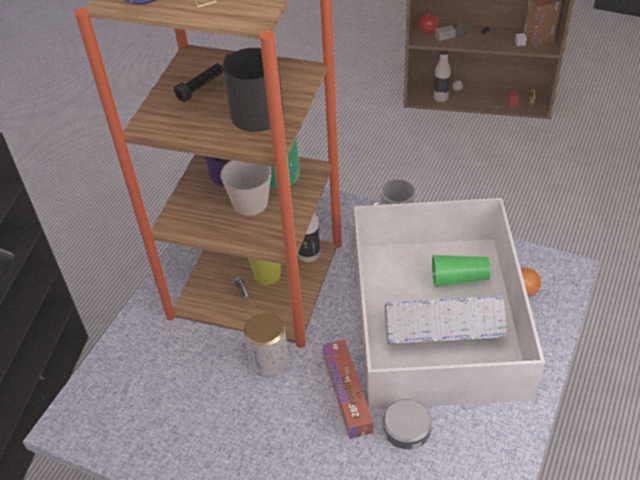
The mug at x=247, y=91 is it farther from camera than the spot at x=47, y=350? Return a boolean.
False

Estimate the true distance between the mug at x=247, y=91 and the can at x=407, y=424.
Around 0.63 m

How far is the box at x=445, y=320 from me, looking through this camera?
Around 1.53 m

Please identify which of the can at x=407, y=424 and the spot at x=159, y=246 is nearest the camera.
The can at x=407, y=424

